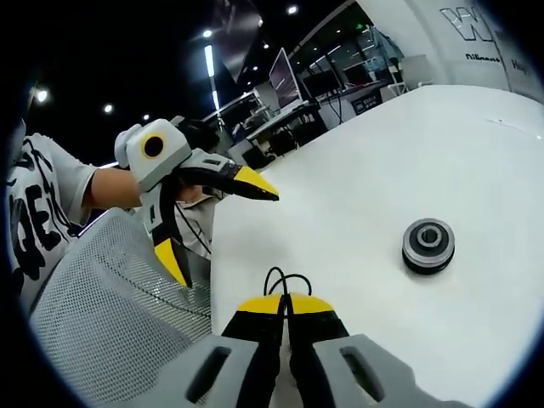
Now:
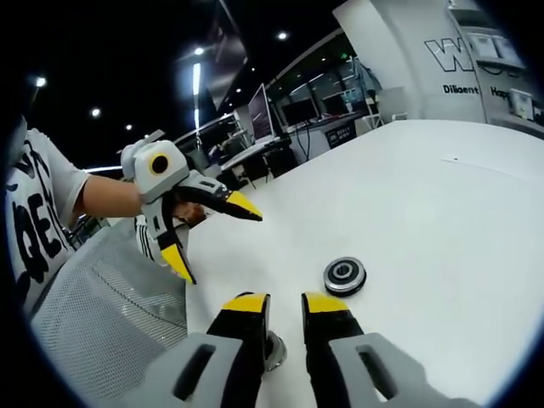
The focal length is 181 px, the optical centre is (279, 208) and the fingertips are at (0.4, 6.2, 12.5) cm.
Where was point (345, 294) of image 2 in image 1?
[430, 270]
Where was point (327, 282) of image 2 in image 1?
[409, 252]
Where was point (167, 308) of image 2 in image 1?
[195, 290]
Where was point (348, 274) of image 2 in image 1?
[437, 241]
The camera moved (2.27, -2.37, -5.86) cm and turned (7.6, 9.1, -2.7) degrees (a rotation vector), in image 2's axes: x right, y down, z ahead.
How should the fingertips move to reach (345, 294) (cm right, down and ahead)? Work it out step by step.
Same point in image 1: (430, 270)
Lens distortion: too large to triangulate
Depth by eye ≈ 14.8 cm
Right of the camera ≈ 6.2 cm
Down from the camera ≈ 8.1 cm
From the fingertips = (right, down, depth) - fingertips = (6.2, 8.1, 14.8) - (0.4, 6.2, 12.5) = (5.8, 1.9, 2.3) cm
Between the fingers? no
